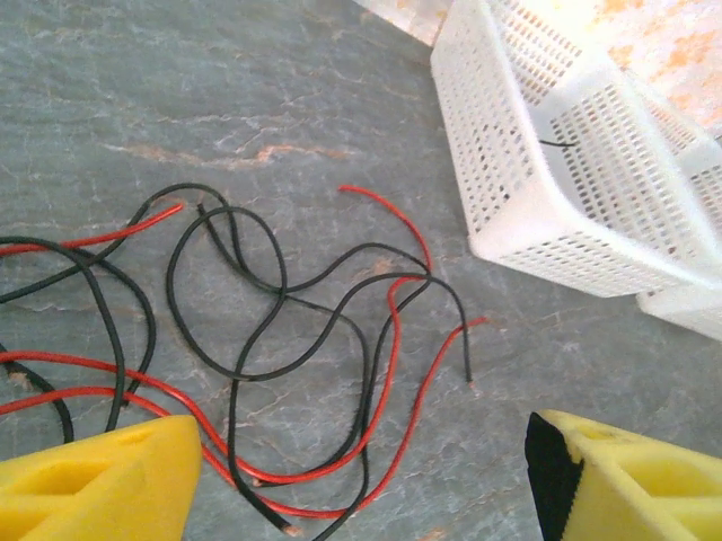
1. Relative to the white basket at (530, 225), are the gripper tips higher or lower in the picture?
lower
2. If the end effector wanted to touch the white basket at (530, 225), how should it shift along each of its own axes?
12 cm right, 4 cm down, 23 cm forward
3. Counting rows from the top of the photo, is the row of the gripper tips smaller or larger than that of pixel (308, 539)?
smaller
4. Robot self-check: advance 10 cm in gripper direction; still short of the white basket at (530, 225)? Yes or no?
yes
